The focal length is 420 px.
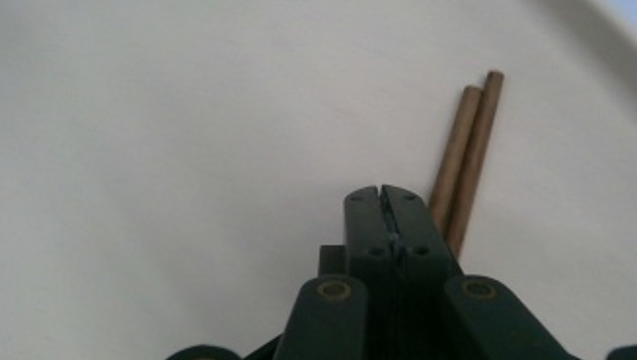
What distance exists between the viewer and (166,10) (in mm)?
135

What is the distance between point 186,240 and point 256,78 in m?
0.050

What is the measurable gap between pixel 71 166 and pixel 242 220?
0.060m

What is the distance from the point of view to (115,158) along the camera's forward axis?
13.1 centimetres

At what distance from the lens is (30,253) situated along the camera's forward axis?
0.130m

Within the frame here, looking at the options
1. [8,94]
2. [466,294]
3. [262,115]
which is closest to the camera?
[466,294]

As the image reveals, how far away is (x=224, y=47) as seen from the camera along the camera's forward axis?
5.03 inches

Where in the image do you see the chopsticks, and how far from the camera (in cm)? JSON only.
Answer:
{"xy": [466, 148], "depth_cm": 10.6}

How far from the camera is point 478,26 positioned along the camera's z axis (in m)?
0.111

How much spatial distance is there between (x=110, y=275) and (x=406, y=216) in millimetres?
89

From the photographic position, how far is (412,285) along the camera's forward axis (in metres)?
0.075

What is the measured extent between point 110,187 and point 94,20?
0.055 meters

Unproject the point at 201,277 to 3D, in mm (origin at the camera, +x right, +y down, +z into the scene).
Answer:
(-32, 27, 117)

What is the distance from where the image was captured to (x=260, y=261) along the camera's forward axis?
0.374 feet

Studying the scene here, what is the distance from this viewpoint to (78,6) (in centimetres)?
14.3

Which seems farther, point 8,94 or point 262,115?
point 8,94

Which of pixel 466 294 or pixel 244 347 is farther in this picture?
pixel 244 347

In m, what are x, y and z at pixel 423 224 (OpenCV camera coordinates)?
(0.021, 0.009, 0.084)
